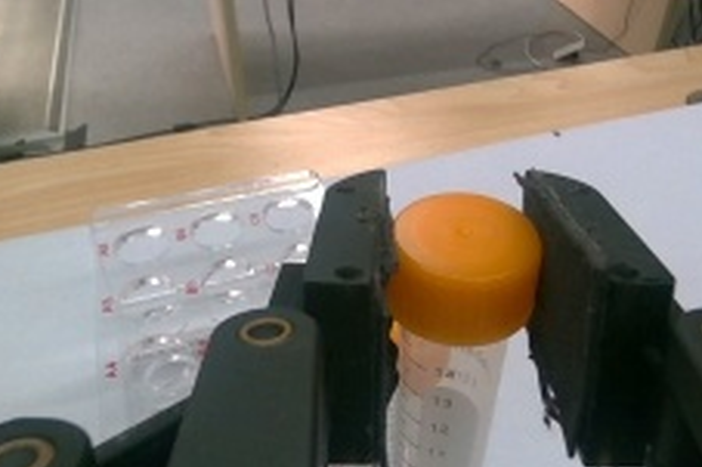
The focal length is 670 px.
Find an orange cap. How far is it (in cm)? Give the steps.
Pixel: (462, 289)
Endpoints: (401, 261), (536, 279)
Apparent size = sqrt((536 - 401)**2 + (279 - 261)**2) = 136 px
True size ~ 1.9 cm
Distance from the camera = focal length * true size / apparent size = 670 * 1.9 / 136 = 9.4 cm
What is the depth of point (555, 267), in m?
0.093
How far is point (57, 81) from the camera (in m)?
1.785
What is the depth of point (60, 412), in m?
0.246
